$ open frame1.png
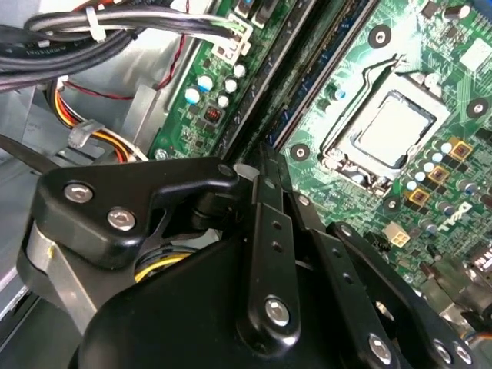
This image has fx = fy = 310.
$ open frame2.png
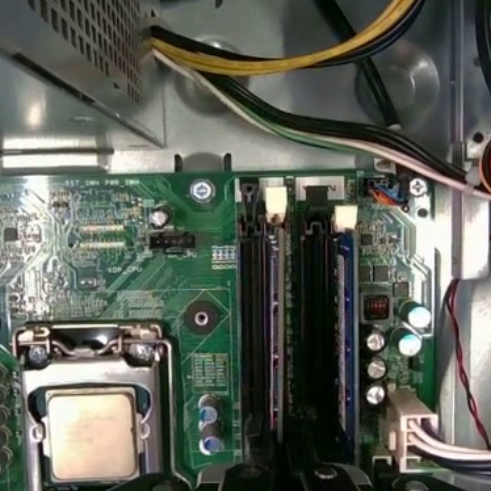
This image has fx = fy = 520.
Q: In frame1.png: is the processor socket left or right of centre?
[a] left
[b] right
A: [b] right
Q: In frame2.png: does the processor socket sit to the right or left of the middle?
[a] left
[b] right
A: [a] left
